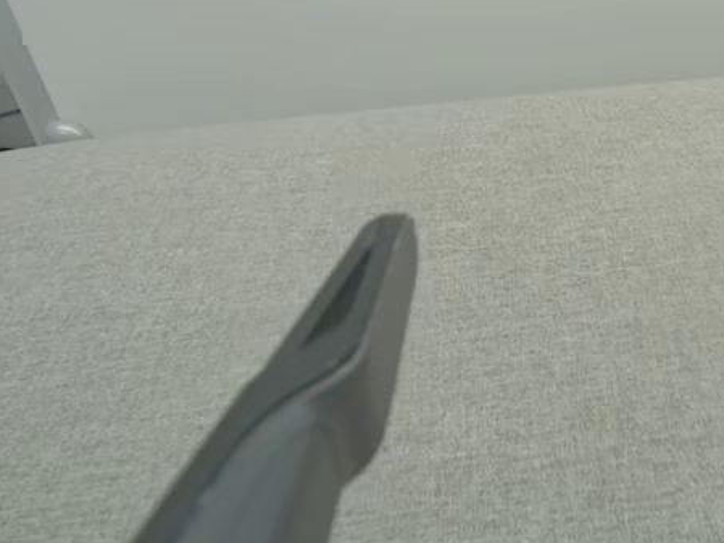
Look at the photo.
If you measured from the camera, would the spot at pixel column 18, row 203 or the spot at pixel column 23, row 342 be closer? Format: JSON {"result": "spot at pixel column 23, row 342"}
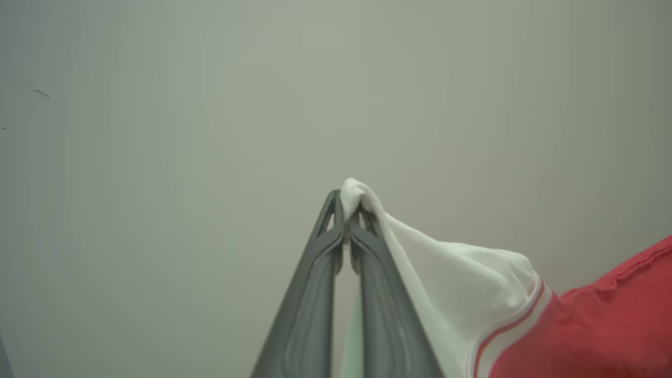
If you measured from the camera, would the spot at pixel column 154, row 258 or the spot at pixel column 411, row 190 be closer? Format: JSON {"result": "spot at pixel column 154, row 258"}
